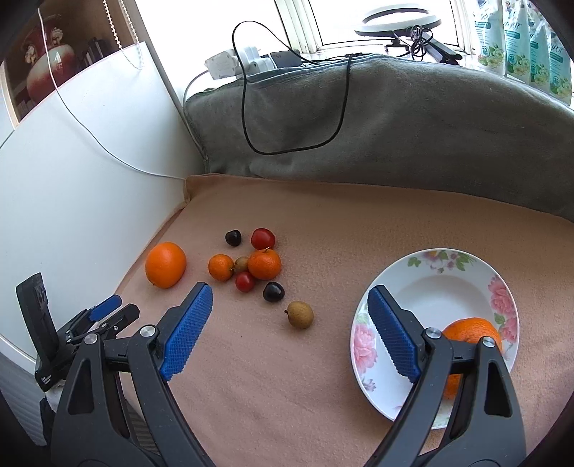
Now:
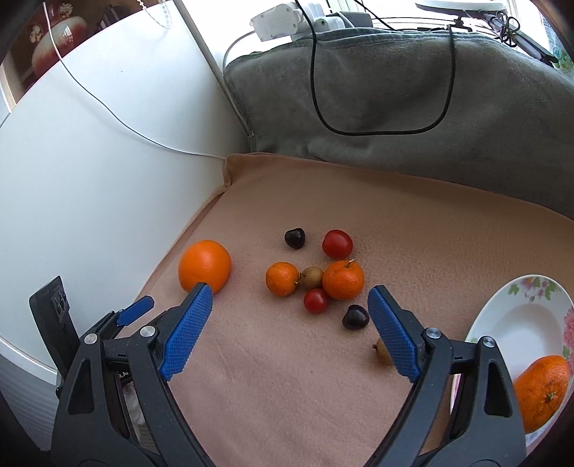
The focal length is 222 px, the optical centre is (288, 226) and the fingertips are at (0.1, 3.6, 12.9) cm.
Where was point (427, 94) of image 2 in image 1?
[330, 114]
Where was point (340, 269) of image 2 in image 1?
[259, 254]
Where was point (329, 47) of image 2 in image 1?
[254, 87]
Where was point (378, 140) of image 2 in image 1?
[297, 156]
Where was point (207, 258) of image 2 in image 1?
[166, 254]
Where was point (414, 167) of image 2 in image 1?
[327, 175]
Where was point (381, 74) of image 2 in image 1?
[292, 105]
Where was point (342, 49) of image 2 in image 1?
[262, 88]
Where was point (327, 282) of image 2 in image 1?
[250, 265]
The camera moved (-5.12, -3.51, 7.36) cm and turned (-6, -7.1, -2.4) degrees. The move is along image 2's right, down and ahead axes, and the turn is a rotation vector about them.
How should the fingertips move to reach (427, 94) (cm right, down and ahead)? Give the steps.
In image 1: (330, 114)
Lens distortion: too large to triangulate
Depth by eye ≈ 16.4 cm
Right of the camera ≈ 14.3 cm
Down from the camera ≈ -13.6 cm
From the fingertips = (right, down, depth) − fingertips = (14.3, -13.6, 16.4) − (0.1, 3.6, 12.9) = (14.2, -17.2, 3.5) cm
If I closed now, would that point be between the fingertips? no
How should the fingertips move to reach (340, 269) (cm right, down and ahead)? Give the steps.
In image 1: (259, 254)
Lens distortion: small
Corrected for the turn = (259, 254) rotated by (6, 7.1, 2.4) degrees = (286, 230)
Disparity in x = 286 − 340 = -54 px
Pixels from centre = 286 − 288 = -2 px
Depth = (focal length × move right − pixels from centre × move ahead) / disparity = (222 × (-5.12) − (-2) × 7.36) / (-54) = (-1136.64 − (-14.72)) / (-54) = -1121.92 / (-54) = 20.8 cm
Right of the camera ≈ 5.1 cm
Down from the camera ≈ 4.1 cm
From the fingertips = (right, down, depth) − fingertips = (5.1, 4.1, 20.8) − (0.1, 3.6, 12.9) = (5.0, 0.5, 7.9) cm
If I closed now, would that point be between the fingertips? no
